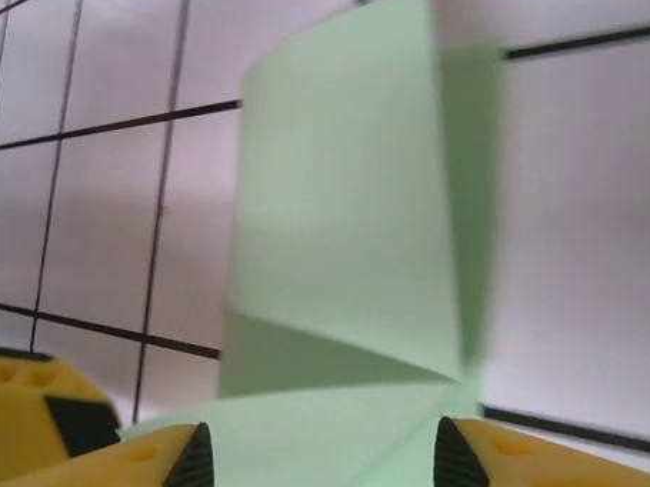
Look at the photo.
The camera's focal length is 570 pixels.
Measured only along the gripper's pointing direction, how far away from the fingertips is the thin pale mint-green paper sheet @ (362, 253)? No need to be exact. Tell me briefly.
Approx. 94 mm.
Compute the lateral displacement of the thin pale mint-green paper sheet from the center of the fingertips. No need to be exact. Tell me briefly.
Should be 14 mm right.
